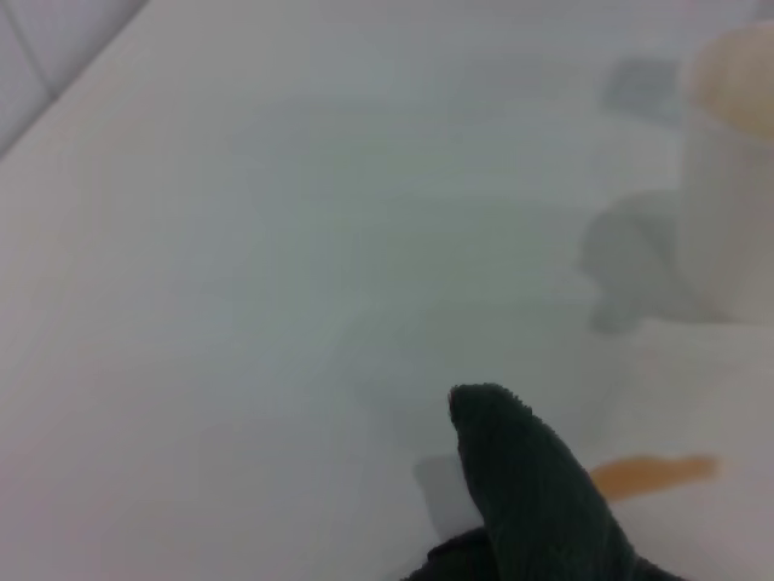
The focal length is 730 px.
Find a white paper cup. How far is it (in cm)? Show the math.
Location: (727, 84)
Edges: (725, 35), (725, 316)
Apparent size = 316 - 35 = 281 px
Physical size: about 9.6 cm
Depth = focal length * physical size / apparent size = 730 * 9.6 / 281 = 24.9 cm
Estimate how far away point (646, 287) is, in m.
0.279
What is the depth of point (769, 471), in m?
0.224
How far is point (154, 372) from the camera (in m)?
0.279
